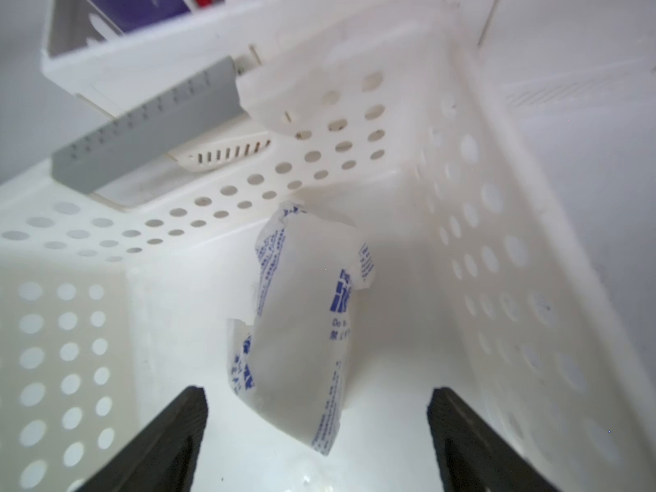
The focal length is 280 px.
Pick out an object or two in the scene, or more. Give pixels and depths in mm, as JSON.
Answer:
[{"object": "ice pack", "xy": [299, 324], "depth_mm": 109}, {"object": "grey handle", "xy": [146, 137], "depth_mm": 98}]

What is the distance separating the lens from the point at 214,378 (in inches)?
6.12

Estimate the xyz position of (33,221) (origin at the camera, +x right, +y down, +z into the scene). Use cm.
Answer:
(-12.9, -1.0, 11.2)

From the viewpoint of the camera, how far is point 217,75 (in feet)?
0.302

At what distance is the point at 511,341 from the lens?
0.098 metres

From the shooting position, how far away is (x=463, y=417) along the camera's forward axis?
78 mm

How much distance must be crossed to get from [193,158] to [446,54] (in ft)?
0.343

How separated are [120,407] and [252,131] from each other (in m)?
0.159

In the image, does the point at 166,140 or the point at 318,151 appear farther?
the point at 318,151

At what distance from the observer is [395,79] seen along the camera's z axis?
96 millimetres

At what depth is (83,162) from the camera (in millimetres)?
99

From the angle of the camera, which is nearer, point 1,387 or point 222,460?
point 1,387

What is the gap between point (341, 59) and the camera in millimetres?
84

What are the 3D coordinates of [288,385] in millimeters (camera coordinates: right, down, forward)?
(-16, 50, 105)

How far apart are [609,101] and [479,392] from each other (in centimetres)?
14.6

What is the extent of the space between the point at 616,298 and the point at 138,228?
233 millimetres

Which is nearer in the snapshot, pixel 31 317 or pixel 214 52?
pixel 214 52

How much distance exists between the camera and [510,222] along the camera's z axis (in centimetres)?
8.0
